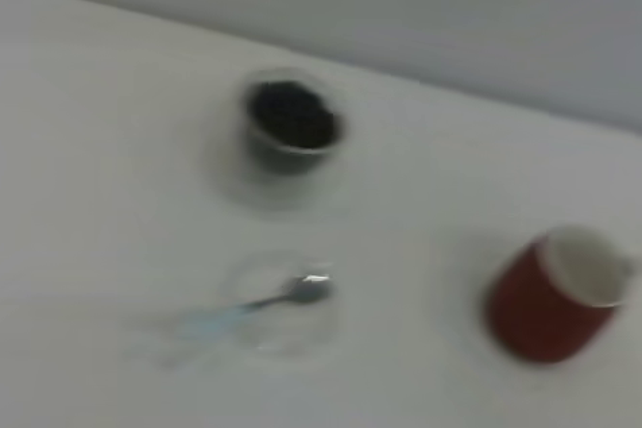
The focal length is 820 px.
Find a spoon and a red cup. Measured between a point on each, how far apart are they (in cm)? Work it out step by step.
Spoon: pixel (309, 288), depth: about 60.7 cm
Red cup: pixel (563, 288), depth: about 58.8 cm
Gap in the image plane: about 18.2 cm
Depth gap = 60.7 - 58.8 = 1.9 cm
Total distance = sqrt(gap in the image plane^2 + depth gap^2) = sqrt(18.2^2 + 1.9^2) = 18.3 cm
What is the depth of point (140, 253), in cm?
57.3
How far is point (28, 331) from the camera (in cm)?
51.3
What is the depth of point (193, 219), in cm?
60.4
